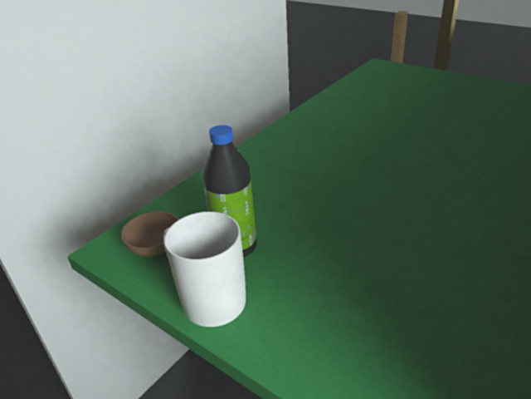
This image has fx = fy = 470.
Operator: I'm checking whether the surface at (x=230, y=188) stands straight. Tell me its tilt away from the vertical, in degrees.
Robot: Approx. 0°
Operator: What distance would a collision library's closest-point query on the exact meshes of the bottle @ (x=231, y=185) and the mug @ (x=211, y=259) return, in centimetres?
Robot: Approx. 3.9cm
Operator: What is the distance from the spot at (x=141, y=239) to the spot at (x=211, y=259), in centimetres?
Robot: Approx. 24.4cm
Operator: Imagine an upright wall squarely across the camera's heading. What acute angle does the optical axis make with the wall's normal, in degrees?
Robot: Approx. 35°
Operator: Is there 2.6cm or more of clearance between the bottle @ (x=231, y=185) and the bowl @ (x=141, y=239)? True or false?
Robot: True
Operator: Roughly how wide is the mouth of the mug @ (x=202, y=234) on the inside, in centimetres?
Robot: Approx. 8.7cm
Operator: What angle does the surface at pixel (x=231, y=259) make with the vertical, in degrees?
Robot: Approx. 0°
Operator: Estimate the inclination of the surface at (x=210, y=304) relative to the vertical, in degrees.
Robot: Approx. 2°
